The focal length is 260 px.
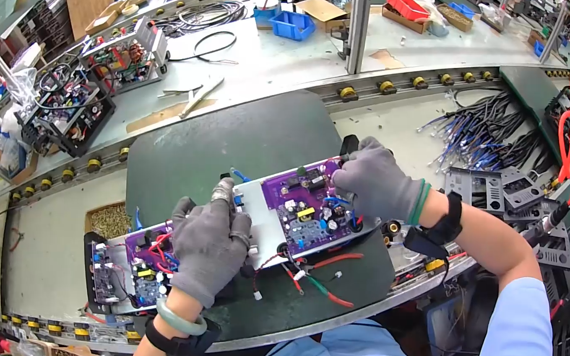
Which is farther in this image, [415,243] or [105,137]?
[105,137]

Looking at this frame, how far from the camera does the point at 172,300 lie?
259 millimetres

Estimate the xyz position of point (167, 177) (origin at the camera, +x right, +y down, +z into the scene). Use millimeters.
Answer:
(-308, -1, 624)

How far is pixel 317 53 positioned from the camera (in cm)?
81.4

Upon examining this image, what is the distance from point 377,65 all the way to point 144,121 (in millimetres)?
793

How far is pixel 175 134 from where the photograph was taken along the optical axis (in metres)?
0.686

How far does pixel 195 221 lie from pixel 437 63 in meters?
0.982

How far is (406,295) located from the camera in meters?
0.450

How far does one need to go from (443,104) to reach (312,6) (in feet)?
2.088

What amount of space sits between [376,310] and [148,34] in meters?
1.004

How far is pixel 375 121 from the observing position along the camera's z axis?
0.765 m

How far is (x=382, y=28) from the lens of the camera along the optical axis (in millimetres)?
886

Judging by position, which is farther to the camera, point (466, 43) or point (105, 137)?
point (466, 43)

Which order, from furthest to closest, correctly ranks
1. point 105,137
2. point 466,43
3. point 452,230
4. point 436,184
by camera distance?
point 466,43
point 105,137
point 436,184
point 452,230

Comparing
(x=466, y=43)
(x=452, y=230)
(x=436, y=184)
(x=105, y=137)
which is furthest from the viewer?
(x=466, y=43)

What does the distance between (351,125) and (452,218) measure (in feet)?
1.748

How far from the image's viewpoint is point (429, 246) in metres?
0.316

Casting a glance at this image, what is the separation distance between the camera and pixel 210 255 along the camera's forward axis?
284 mm

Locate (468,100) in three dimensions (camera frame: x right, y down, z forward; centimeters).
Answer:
(70.8, -28.8, 76.6)

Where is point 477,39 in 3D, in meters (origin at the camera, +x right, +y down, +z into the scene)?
(1.006, -0.696, 0.897)

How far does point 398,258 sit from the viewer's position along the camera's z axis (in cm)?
56.1

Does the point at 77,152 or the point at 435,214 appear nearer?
the point at 435,214

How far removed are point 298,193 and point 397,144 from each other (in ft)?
1.482
